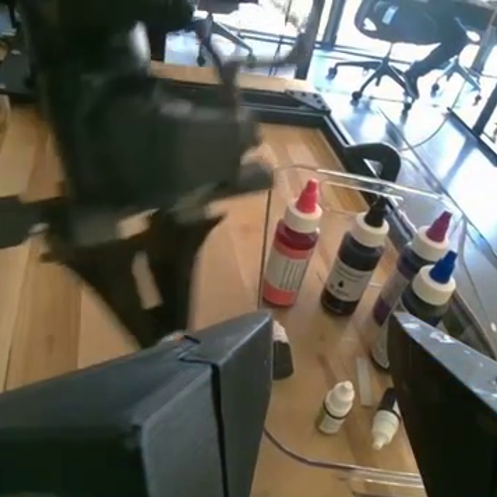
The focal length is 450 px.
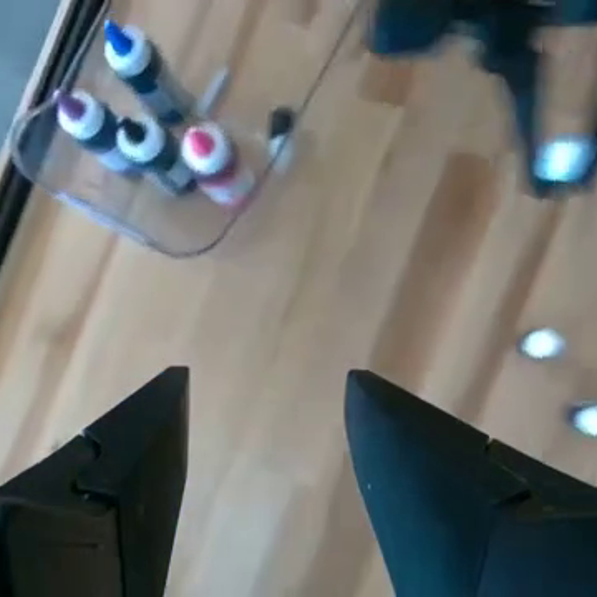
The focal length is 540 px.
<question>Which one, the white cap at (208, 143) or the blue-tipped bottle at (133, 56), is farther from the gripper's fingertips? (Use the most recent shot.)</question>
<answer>The blue-tipped bottle</answer>
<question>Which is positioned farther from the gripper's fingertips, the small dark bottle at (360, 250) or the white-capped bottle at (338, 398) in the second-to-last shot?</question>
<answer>The small dark bottle</answer>
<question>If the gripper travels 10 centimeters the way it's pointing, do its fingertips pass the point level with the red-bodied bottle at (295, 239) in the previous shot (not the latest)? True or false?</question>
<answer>False</answer>
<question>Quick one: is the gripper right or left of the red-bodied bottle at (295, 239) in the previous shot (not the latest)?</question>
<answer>Right</answer>
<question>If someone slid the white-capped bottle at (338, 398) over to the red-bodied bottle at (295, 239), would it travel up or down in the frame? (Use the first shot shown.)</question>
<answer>Up</answer>
